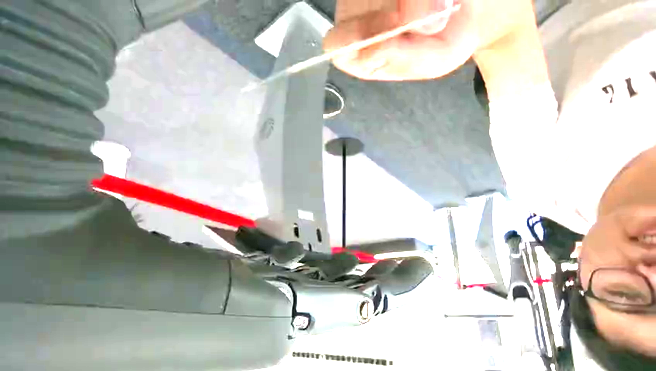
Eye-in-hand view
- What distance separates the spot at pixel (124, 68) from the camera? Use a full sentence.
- The camera is separated from the spot at pixel (124, 68) by 1.75 m.
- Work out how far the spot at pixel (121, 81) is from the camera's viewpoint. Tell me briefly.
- The depth of the spot at pixel (121, 81) is 1.86 m.
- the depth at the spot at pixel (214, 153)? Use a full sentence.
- Measured from the camera, the spot at pixel (214, 153) is 2.64 m away.
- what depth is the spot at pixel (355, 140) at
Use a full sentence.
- Looking through the camera, the spot at pixel (355, 140) is about 2.37 m away.
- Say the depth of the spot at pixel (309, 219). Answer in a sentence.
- The camera's distance to the spot at pixel (309, 219) comes out to 1.14 m.
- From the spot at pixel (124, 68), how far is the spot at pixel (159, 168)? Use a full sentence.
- A straight line from the spot at pixel (124, 68) to the spot at pixel (159, 168) would be 1.33 m long.
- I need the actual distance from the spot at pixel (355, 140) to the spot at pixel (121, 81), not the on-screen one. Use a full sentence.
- distance from the spot at pixel (355, 140) to the spot at pixel (121, 81) is roughly 1.47 m
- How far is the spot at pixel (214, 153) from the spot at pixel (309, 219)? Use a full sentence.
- Measured point to point, the spot at pixel (214, 153) and the spot at pixel (309, 219) are 1.76 m apart.
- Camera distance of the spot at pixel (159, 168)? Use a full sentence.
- Seen from the camera, the spot at pixel (159, 168) lies at a depth of 2.93 m.
